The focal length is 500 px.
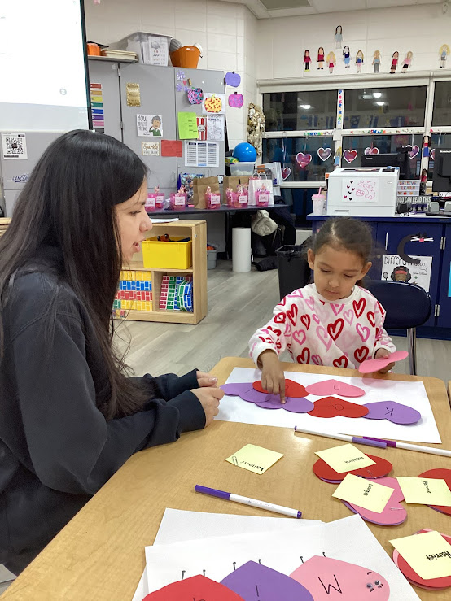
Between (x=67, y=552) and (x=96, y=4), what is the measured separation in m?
5.89

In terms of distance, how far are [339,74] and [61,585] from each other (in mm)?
6502

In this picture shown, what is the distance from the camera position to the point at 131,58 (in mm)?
4898

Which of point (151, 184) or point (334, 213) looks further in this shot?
point (151, 184)

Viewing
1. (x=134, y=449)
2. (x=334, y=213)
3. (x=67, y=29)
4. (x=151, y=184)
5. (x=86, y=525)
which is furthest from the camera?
(x=151, y=184)

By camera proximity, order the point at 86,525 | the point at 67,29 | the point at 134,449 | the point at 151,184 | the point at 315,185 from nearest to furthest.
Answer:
1. the point at 86,525
2. the point at 134,449
3. the point at 67,29
4. the point at 151,184
5. the point at 315,185

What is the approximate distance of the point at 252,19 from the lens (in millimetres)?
6035

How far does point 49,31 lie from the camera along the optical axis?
116 inches

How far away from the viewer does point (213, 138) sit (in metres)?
5.52

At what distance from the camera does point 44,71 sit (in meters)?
3.00

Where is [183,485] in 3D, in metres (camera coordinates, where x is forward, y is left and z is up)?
(0.75, 0.06, -0.28)

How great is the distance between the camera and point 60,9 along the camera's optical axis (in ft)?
9.71

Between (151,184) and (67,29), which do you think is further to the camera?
(151,184)

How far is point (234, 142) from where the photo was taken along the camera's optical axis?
6.12 meters

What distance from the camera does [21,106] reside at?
3035mm

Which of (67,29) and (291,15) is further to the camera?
(291,15)

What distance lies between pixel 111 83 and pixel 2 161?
182cm

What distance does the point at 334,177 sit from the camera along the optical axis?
3.56 m

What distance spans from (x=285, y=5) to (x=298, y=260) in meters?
3.62

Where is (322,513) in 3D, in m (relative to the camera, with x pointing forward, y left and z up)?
(0.69, -0.13, -0.29)

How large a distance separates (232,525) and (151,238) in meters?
3.29

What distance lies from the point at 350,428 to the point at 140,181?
1.94 feet

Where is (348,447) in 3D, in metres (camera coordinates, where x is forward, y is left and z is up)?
(0.85, -0.21, -0.25)
